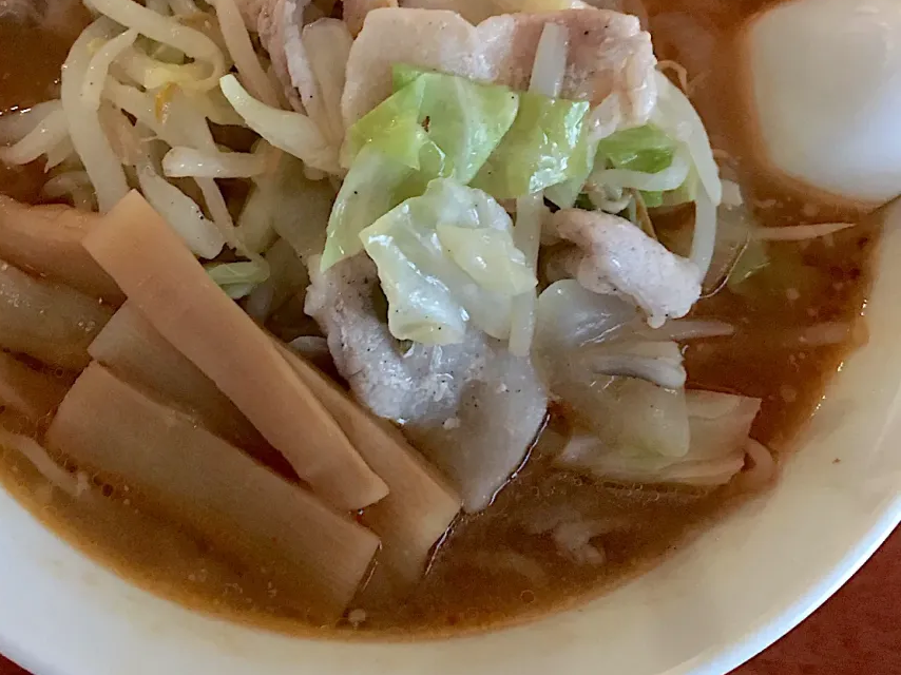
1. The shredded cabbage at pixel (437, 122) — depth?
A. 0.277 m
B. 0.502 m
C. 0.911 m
A. 0.277 m
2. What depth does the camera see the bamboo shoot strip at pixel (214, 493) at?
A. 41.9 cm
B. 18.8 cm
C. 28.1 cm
C. 28.1 cm
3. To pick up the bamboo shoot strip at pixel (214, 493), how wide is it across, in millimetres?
18 mm
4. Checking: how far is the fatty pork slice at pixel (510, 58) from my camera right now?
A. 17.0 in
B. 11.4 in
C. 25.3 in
B. 11.4 in
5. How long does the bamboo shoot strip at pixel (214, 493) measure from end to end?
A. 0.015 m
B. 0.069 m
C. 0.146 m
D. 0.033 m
B. 0.069 m
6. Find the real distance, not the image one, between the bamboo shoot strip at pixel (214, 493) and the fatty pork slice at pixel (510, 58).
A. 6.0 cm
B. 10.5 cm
B. 10.5 cm
